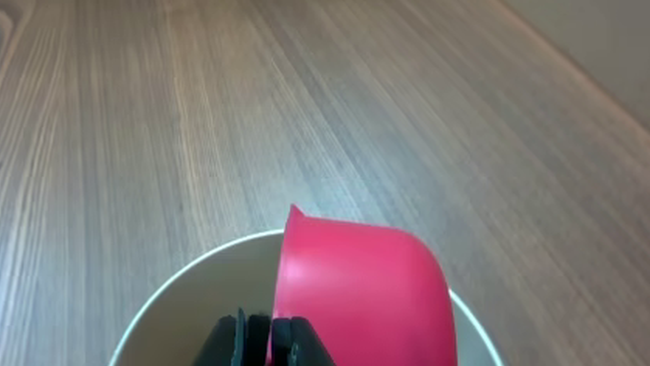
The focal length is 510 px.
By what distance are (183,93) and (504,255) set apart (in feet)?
1.071

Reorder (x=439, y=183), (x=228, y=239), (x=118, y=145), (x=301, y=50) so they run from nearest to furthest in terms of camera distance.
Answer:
(x=228, y=239) < (x=439, y=183) < (x=118, y=145) < (x=301, y=50)

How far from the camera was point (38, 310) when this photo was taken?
1.126ft

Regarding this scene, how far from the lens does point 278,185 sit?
0.412 metres

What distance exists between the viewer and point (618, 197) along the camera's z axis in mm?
393

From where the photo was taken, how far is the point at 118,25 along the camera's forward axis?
588mm

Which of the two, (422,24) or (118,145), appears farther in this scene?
(422,24)

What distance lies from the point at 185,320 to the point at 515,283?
0.219 m

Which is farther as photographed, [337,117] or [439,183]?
[337,117]

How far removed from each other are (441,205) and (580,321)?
11.5 centimetres

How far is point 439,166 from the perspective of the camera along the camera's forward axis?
41.8 centimetres

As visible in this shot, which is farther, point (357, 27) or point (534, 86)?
point (357, 27)

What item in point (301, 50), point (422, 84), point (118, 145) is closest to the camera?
point (118, 145)

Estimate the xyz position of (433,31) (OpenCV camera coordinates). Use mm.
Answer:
(113, -160, 540)

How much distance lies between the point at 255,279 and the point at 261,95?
0.259 meters

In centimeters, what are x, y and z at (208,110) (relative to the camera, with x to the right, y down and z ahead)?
(-11.3, -7.0, 47.5)

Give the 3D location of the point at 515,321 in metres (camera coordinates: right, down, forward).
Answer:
(0.117, 0.086, 0.333)

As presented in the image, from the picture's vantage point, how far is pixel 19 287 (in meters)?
0.356

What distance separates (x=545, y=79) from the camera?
0.483m

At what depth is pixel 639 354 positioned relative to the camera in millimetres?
320

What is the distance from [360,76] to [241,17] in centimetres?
18.2

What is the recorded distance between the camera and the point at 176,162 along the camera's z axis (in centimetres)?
43.3

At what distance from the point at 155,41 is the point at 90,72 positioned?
8.3 cm
